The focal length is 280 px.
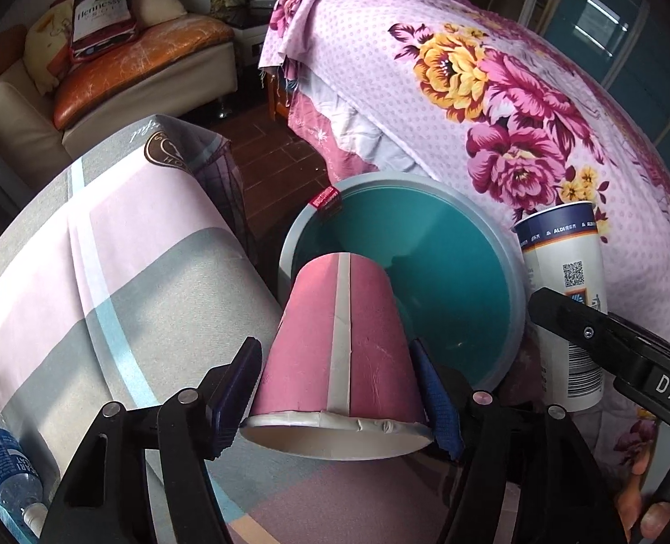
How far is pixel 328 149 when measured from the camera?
20.88 inches

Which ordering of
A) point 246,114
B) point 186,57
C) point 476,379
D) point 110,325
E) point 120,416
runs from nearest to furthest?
point 120,416, point 110,325, point 476,379, point 186,57, point 246,114

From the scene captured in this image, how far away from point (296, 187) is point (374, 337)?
2.523ft

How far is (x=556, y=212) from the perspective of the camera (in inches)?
4.04

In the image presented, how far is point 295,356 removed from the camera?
0.290 ft

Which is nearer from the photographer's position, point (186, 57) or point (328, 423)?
point (328, 423)

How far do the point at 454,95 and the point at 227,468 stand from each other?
399 millimetres

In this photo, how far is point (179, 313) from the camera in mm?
141

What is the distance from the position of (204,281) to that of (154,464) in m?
0.116

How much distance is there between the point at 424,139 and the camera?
1.088ft

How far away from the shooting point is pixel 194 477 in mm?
43

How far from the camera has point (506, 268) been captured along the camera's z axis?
0.809ft

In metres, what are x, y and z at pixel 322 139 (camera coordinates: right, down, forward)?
(-0.026, -0.283, 0.545)

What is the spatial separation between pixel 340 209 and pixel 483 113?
205 millimetres

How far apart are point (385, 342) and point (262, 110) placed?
112.3 centimetres

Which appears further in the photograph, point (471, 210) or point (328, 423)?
point (471, 210)

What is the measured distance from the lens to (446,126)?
0.294m

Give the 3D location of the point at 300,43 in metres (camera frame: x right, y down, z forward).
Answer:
(-0.057, -0.386, 0.347)

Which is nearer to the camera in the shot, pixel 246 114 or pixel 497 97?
pixel 497 97

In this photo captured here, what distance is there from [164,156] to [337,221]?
0.181 m

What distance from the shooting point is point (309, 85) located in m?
0.448

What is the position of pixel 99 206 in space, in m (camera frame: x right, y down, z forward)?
(-0.195, -0.055, 0.163)

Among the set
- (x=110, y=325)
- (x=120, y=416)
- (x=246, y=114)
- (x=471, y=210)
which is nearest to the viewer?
(x=120, y=416)
